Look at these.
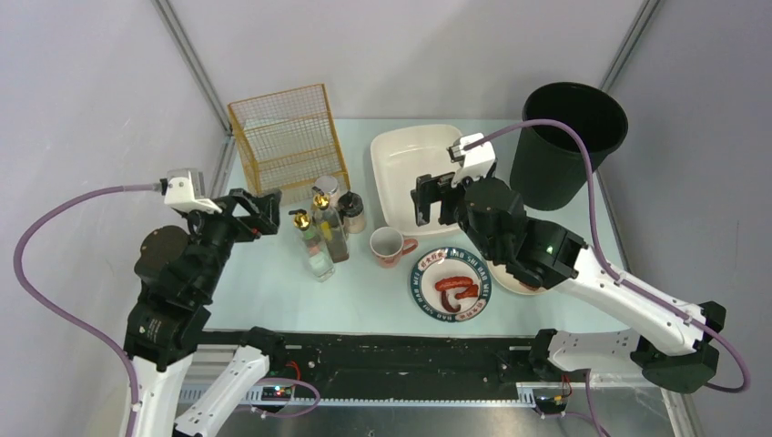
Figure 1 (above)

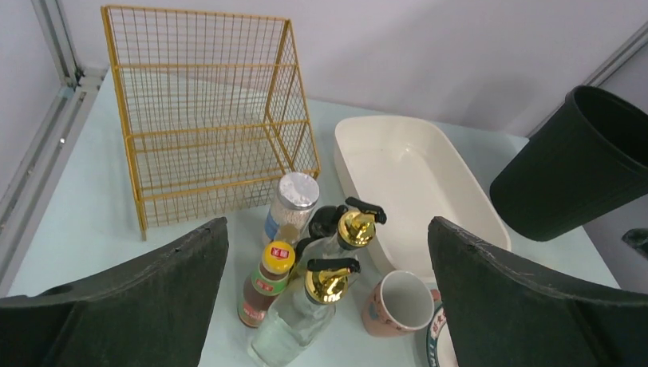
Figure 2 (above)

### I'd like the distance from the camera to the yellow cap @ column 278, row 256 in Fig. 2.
354 millimeters

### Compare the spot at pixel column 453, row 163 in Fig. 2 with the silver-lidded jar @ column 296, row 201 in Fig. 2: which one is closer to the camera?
The silver-lidded jar @ column 296, row 201 in Fig. 2

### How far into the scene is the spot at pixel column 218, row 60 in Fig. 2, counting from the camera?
714 millimeters

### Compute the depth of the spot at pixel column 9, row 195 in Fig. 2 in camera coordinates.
528 millimeters

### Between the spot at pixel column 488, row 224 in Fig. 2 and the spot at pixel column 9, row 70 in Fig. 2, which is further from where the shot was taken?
The spot at pixel column 488, row 224 in Fig. 2

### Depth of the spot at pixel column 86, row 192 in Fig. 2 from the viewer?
528 millimeters

